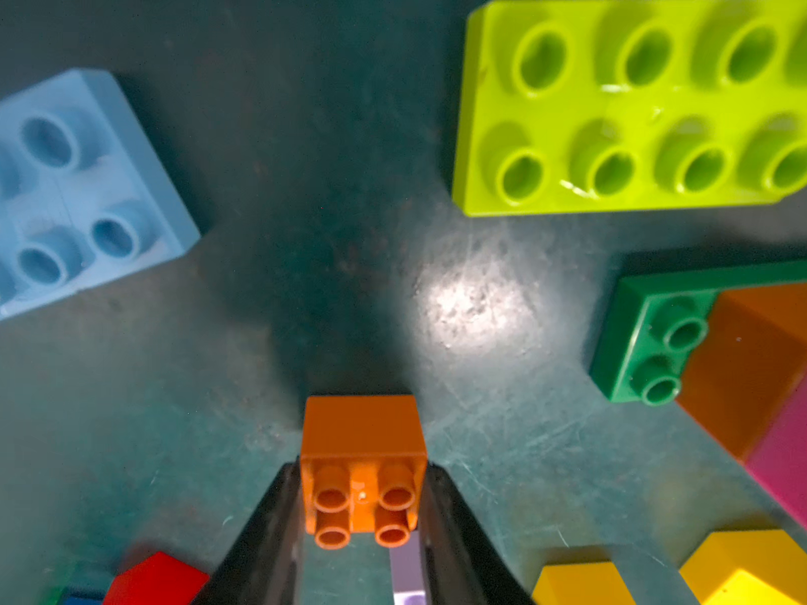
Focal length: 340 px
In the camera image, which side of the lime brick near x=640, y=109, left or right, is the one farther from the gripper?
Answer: right
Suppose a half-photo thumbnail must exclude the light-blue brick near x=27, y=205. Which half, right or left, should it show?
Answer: right
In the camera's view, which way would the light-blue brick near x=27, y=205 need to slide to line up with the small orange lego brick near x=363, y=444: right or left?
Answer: right
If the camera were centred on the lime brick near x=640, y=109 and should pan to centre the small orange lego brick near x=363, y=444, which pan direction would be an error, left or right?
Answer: right
